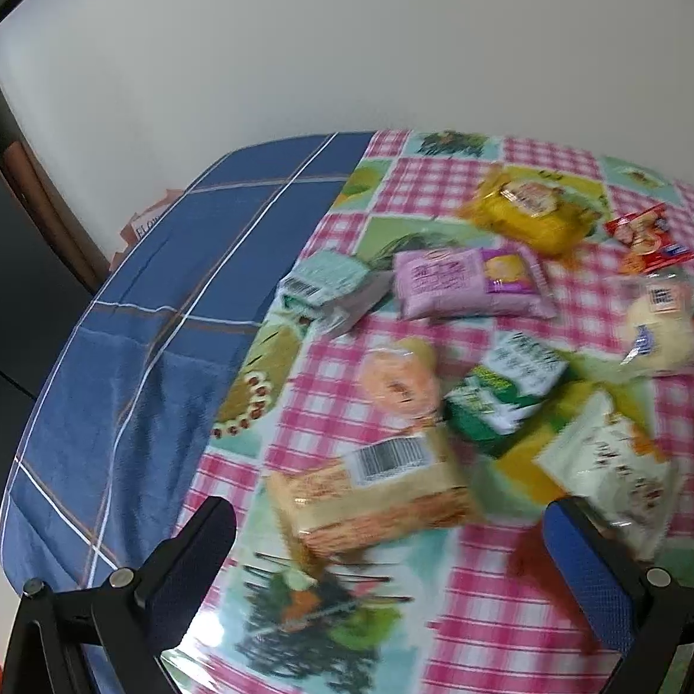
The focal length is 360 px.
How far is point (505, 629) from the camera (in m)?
0.15
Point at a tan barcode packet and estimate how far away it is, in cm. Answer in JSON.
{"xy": [394, 487], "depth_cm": 16.9}
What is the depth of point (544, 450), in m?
0.19
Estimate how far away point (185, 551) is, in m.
0.07
